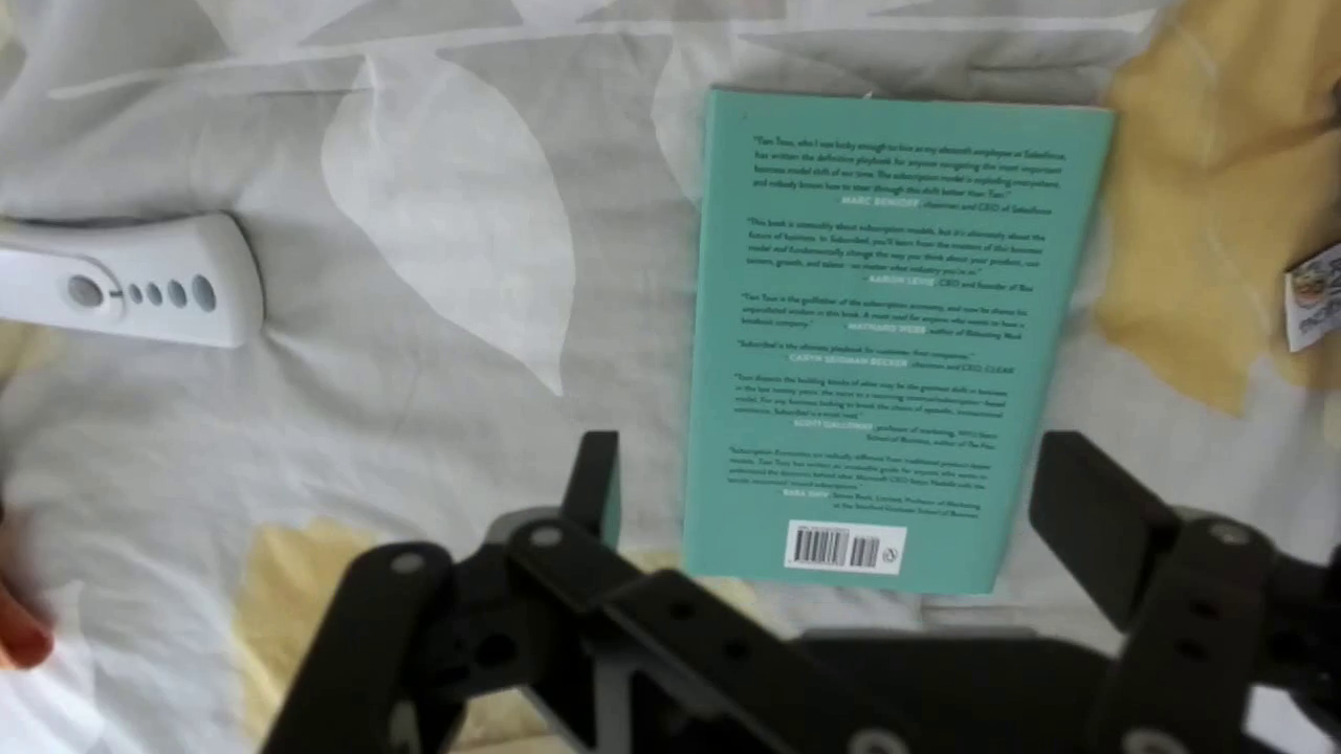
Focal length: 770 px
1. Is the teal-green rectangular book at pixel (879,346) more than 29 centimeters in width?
nope
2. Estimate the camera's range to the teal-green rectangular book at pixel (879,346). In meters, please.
about 0.352 meters
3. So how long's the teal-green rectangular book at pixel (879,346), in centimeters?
about 24.0 centimeters
